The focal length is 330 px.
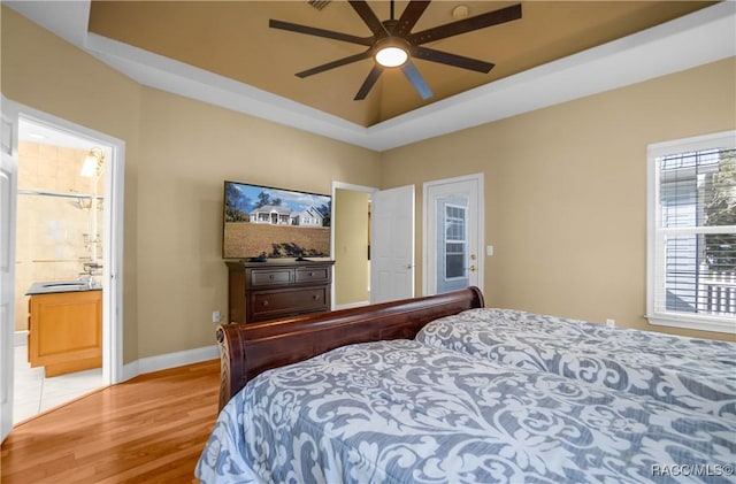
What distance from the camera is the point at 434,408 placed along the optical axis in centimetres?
97

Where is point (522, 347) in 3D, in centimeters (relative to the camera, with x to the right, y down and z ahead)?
(70, 48, 150)

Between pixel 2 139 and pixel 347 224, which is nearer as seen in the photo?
pixel 2 139

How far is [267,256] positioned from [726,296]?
419 centimetres

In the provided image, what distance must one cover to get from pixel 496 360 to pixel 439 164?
349cm

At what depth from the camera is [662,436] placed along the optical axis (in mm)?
821

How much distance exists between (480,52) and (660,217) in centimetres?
234

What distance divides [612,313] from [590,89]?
2.18m

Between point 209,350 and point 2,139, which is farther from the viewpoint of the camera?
point 209,350

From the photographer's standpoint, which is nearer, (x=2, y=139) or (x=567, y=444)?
(x=567, y=444)

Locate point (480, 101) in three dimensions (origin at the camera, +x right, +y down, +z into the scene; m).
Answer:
(1.19, -1.49, 3.52)

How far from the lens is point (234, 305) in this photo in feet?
11.7

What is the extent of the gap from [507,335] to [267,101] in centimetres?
329

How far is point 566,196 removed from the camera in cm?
349

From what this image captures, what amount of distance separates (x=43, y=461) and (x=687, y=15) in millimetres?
5089

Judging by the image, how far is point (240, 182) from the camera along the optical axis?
378 cm

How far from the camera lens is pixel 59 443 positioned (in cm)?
206

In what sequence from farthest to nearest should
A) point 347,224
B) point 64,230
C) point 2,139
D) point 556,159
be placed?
point 347,224 > point 64,230 > point 556,159 > point 2,139

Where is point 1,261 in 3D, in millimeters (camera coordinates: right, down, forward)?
(-2311, 123, 2090)

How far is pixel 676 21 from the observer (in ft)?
7.93

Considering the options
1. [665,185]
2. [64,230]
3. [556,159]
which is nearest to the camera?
[665,185]

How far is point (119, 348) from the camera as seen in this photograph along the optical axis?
2912mm

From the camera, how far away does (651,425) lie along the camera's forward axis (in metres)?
0.88
